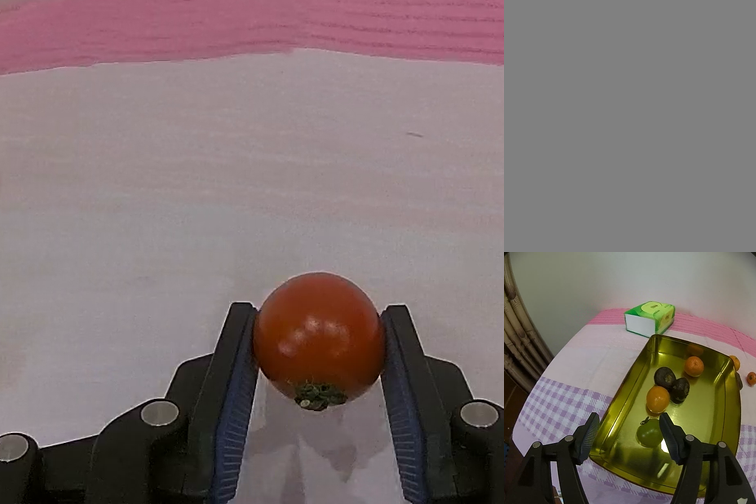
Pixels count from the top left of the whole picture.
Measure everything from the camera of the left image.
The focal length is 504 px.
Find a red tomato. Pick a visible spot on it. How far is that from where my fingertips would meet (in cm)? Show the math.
Where the fingertips would meet: at (320, 327), depth ≈ 12.9 cm
Red tomato: at (318, 337), depth ≈ 10.0 cm
Ahead = object depth − fingertip depth = 10.0 − 12.9 = -2.9 cm
Right of the fingertips ≈ -0.1 cm
Down from the fingertips ≈ -0.6 cm
Total distance = √(ahead² + right² + down²) = √((-2.9)² + (-0.1)² + (-0.6)²) = 3.0 cm
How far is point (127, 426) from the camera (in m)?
0.073
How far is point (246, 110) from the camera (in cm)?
26.3
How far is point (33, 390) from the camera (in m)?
0.160
